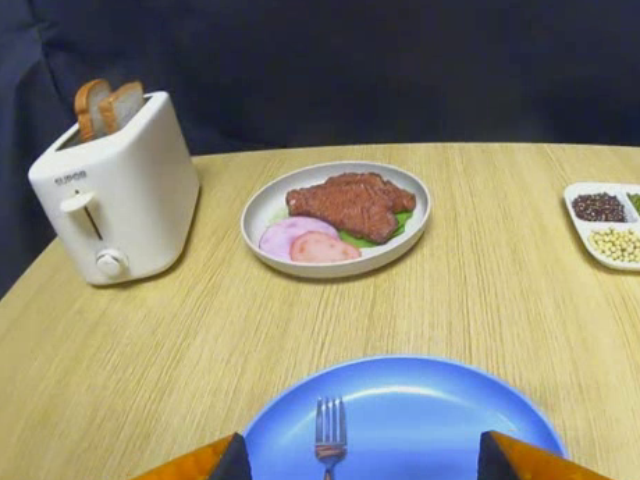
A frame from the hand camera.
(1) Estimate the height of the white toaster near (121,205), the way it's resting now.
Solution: About 6.5 inches.
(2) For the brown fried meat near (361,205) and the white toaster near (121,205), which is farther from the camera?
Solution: The brown fried meat.
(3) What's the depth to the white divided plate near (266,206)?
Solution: About 20.1 inches.
